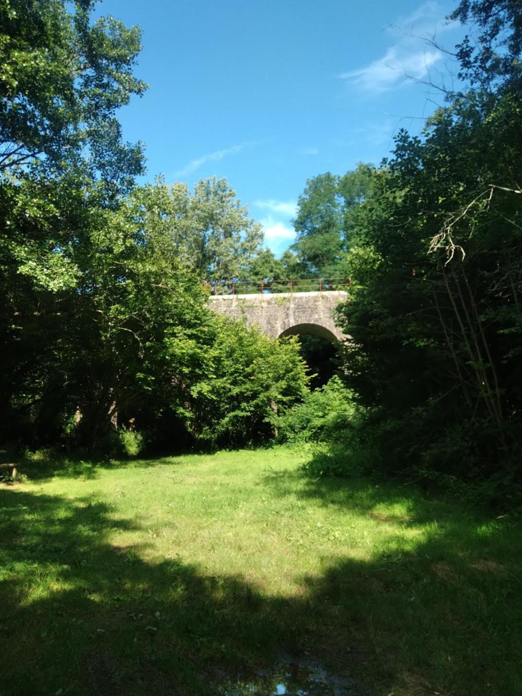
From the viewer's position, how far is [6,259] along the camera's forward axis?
401 inches

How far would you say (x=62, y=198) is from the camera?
11.1 m

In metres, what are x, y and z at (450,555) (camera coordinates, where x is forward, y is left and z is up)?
(4.97, -1.91, -2.09)

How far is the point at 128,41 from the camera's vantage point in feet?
43.5

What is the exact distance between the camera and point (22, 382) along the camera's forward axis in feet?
50.7

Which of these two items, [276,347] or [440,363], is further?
[276,347]

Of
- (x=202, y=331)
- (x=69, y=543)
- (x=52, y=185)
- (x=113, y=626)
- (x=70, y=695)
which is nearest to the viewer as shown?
(x=70, y=695)

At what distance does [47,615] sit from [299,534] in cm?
299

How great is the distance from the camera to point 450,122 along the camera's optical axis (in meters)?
7.60

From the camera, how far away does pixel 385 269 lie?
31.6ft

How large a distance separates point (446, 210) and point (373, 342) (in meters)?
3.24

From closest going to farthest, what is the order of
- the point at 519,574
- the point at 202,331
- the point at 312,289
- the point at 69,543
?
the point at 519,574 < the point at 69,543 < the point at 202,331 < the point at 312,289

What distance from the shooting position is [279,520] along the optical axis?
21.6ft

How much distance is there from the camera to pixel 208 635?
3.50 m

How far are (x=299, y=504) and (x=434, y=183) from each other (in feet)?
17.9

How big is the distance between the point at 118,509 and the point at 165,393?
9.33 metres

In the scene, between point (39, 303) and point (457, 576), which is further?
point (39, 303)

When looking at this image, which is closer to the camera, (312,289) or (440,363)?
(440,363)

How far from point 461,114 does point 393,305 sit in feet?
10.8

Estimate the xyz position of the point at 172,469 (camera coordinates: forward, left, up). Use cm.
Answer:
(1322, 235, -322)

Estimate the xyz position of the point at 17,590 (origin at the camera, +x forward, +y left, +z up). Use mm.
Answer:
(4116, 2008, -2006)

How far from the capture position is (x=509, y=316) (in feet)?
21.6

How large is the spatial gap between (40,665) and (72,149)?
470 inches
